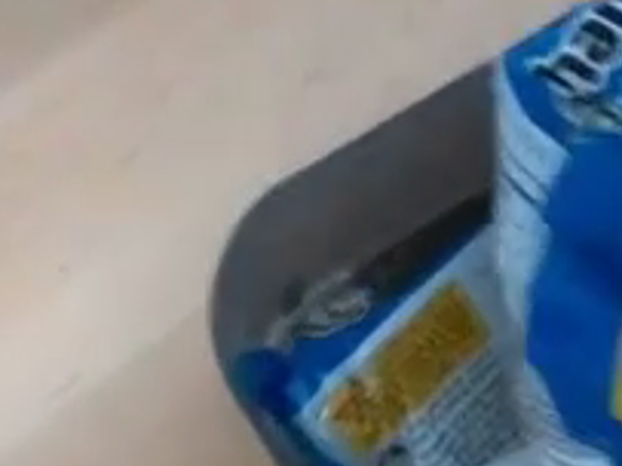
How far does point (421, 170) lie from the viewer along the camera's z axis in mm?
238

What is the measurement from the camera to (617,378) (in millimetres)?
127

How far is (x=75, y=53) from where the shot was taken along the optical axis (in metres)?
0.24

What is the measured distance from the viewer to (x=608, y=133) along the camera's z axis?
0.448 ft

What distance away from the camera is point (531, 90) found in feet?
0.46

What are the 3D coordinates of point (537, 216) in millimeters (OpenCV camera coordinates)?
(31, -2, 135)

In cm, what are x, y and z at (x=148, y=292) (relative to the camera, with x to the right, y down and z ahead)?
(-3.6, 1.4, 22.9)

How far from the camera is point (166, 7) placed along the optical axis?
24.5cm

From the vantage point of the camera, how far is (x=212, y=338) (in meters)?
0.23

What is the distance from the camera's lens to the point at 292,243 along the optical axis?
233mm

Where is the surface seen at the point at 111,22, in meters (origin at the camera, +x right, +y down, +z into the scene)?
(-0.046, -0.048, 0.242)

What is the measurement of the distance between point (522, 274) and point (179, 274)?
114 millimetres

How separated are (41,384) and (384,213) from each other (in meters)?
0.09

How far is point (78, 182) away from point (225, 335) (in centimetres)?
4.8

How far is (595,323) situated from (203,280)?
119mm

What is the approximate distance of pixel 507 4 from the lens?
0.837 feet

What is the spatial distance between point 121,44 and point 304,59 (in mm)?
43
